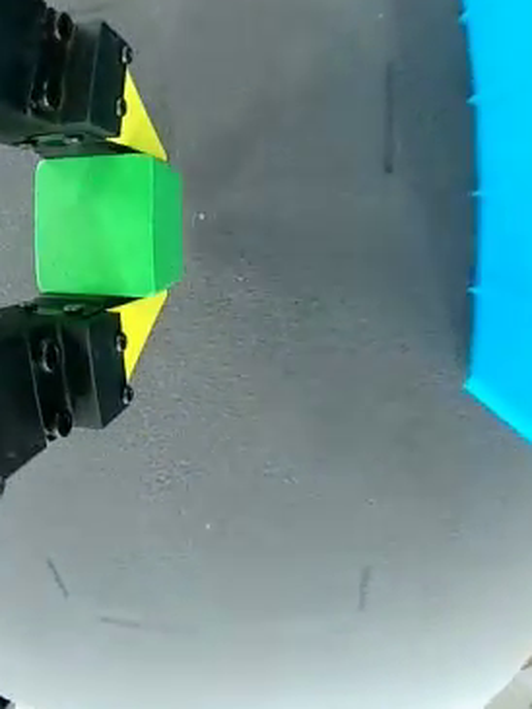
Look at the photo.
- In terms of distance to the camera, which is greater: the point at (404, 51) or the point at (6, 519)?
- The point at (6, 519) is further.
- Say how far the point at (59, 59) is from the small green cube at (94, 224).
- About 3.8 cm.
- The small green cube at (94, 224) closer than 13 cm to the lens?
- yep
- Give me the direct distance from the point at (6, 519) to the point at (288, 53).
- Estimated: 23.0 cm.
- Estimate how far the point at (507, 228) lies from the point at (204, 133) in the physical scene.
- Best guess: 9.8 cm.
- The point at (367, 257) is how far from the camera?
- Close to 12.4 cm.
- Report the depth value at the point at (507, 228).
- Depth: 10.3 cm.
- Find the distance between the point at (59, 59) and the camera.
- Around 5.5 cm.
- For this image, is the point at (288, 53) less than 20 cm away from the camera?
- yep
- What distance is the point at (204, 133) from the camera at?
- Looks like 11.1 cm.
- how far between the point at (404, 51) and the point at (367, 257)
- It comes to 7.2 cm.
